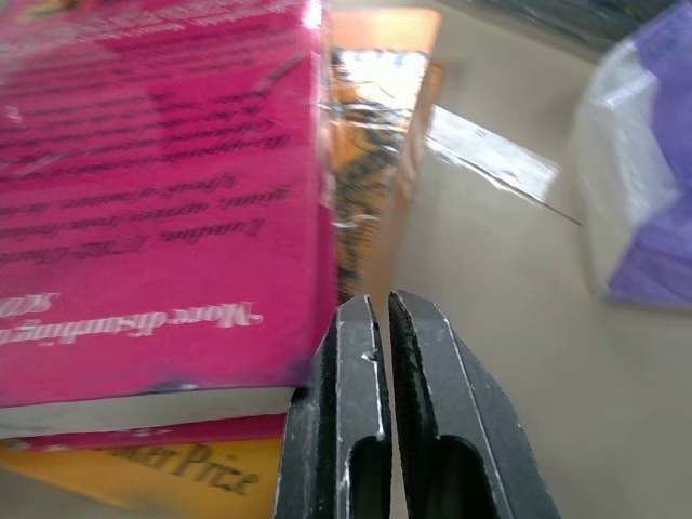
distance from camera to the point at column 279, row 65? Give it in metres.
0.124 m.

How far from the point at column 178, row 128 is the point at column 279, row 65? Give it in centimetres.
3.5 cm.

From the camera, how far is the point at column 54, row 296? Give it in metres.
0.091 m.

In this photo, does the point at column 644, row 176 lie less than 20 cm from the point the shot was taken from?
Yes.

